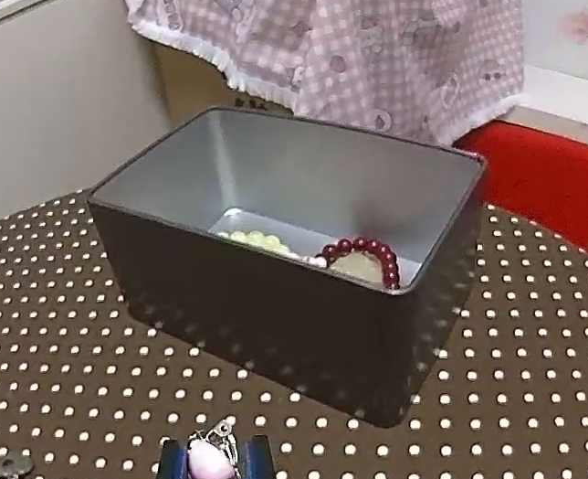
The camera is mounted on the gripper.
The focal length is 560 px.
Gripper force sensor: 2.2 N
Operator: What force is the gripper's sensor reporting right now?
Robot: 2.2 N
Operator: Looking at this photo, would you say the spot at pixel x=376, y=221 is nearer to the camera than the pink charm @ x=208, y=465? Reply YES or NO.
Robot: NO
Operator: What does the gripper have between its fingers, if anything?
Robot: It has a small, shiny pale pink item with a metal fitting between its fingers.
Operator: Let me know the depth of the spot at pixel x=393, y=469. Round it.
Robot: Roughly 0.19 m
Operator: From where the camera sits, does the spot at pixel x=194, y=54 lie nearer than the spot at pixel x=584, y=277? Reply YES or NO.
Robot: NO
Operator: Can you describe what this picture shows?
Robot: A dark open box with beaded items inside sits on a brown surface with white dots, with a gripper at the bottom edge and a pink checked cloth behind.
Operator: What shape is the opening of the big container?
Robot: Rectangular with rounded corners
